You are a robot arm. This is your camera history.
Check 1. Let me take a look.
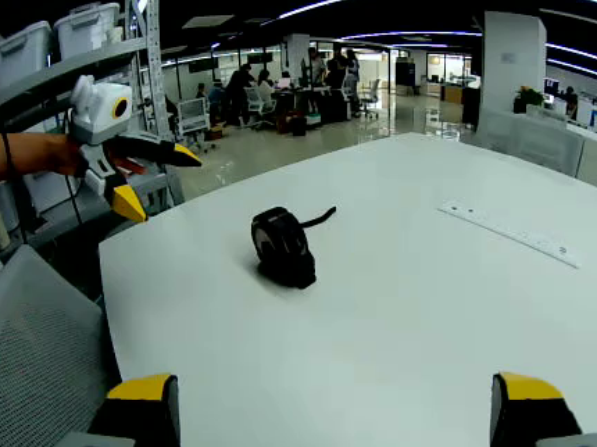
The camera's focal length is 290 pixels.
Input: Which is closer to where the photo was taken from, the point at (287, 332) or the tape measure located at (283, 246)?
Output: The point at (287, 332).
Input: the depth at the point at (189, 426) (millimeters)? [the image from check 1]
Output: 211mm.
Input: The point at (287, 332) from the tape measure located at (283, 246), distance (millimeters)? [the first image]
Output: 104mm.
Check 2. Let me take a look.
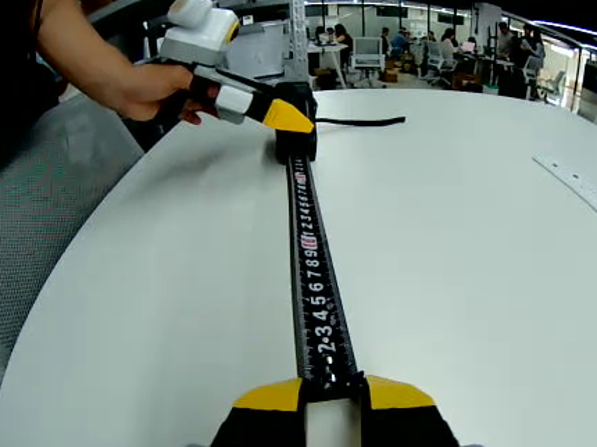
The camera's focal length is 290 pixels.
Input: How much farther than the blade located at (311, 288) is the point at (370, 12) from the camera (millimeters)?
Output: 4818mm.
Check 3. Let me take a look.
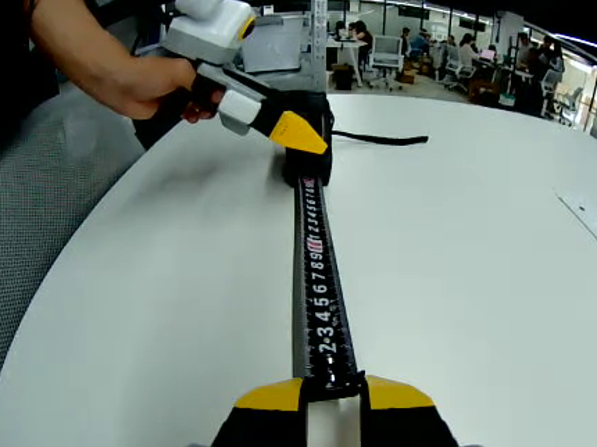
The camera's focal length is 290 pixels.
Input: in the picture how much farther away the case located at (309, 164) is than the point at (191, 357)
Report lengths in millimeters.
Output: 122mm.
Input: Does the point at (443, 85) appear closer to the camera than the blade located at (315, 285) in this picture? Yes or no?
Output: No.
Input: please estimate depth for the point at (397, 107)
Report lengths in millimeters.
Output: 531mm.
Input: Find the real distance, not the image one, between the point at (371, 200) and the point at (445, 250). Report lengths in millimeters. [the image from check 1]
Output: 208mm.
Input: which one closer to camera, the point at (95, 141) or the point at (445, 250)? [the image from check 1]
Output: The point at (95, 141).
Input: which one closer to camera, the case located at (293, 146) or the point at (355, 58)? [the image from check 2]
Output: The case located at (293, 146).
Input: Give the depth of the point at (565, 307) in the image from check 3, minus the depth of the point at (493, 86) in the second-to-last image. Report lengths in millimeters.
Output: -3395mm.
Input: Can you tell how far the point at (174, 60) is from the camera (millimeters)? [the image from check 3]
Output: 222mm.
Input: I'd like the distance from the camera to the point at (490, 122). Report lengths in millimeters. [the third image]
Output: 487mm.
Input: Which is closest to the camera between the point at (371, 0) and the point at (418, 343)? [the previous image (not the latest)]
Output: The point at (418, 343).
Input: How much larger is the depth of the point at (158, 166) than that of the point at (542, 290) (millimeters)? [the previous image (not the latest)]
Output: 249mm.
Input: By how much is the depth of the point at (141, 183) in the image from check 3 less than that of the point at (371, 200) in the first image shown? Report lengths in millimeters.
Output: 243mm.
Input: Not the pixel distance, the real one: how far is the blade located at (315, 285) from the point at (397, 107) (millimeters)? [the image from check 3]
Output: 490mm.
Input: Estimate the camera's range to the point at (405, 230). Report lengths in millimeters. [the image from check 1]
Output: 466mm.
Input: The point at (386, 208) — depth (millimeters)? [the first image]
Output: 538mm.
